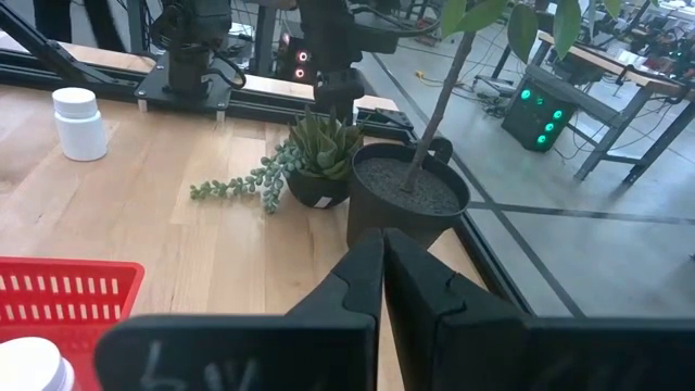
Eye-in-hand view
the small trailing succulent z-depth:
37 cm
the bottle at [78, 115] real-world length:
8 cm
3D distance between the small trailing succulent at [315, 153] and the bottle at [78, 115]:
25 cm
